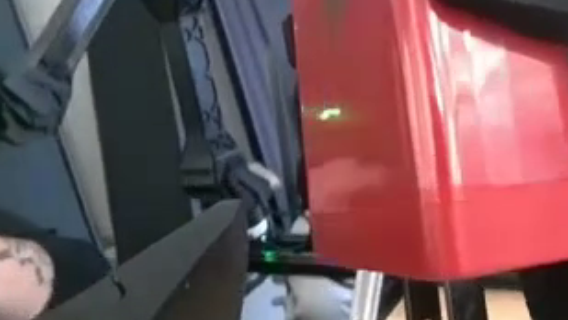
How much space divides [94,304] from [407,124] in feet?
0.146

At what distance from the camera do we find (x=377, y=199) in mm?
89

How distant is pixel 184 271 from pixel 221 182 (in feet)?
2.208

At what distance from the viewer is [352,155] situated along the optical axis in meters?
0.095

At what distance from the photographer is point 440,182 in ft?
0.253

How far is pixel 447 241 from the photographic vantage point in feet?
0.251

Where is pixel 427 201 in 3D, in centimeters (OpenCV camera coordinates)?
(1.9, 0.5, 7.8)

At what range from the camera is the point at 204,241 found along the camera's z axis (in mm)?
87

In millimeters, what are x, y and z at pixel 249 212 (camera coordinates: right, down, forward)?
(-42, 66, 772)

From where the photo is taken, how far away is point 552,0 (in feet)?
0.242

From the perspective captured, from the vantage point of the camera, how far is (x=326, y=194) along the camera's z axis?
0.105 m

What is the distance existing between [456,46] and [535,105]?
0.55 inches

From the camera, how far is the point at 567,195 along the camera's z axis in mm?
79

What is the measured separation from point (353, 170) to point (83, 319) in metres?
0.046

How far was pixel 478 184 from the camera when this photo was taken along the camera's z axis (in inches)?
3.04

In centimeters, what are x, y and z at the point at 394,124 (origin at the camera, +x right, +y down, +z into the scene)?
(1.6, -0.5, 8.2)
